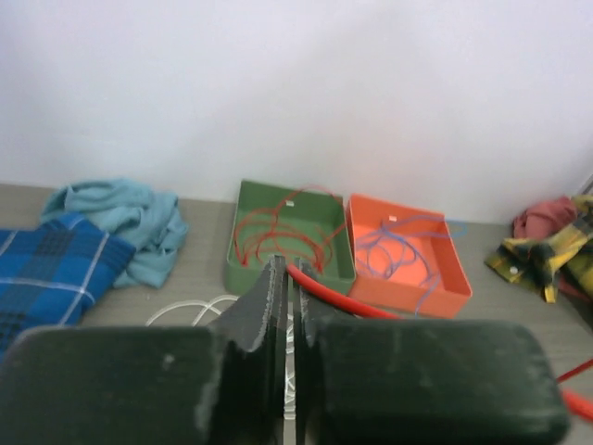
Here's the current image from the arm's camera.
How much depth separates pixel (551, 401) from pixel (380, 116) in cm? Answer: About 57.9 cm further away.
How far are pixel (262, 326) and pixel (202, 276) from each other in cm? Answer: Straight line: 47.5 cm.
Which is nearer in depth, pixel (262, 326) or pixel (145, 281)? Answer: Closer: pixel (262, 326)
